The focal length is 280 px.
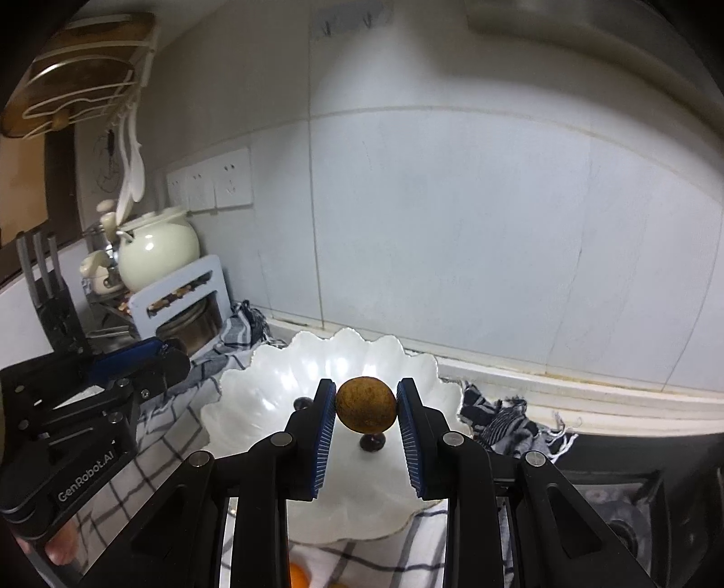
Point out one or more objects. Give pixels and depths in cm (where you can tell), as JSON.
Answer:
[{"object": "orange fruit", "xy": [299, 576]}, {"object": "brown round fruit", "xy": [367, 404], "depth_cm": 11.0}, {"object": "bowl", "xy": [281, 385], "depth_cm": 34.9}, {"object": "knife block", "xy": [50, 299]}, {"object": "gas hob", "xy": [625, 520]}]

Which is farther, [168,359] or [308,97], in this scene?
[308,97]

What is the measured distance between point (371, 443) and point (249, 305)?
341 millimetres

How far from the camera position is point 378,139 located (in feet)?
0.899

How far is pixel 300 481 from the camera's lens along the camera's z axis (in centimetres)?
6.2

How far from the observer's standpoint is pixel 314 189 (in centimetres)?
33.4

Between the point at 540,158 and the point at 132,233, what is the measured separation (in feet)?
1.799

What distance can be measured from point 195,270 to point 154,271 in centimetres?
7.0

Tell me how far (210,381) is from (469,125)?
1.552ft

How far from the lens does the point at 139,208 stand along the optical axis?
0.512m

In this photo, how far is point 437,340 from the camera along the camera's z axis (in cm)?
37.2

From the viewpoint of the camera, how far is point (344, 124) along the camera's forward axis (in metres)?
0.278

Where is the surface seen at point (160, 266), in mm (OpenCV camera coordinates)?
(-316, -69, 341)

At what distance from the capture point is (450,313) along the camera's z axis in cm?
34.5

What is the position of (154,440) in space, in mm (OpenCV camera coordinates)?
(-289, 176, 268)

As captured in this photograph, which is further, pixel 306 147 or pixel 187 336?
pixel 187 336

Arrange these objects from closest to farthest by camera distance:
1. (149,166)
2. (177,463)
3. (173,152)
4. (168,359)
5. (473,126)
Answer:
(168,359) < (473,126) < (177,463) < (173,152) < (149,166)

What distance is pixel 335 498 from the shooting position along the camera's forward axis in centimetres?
23.5
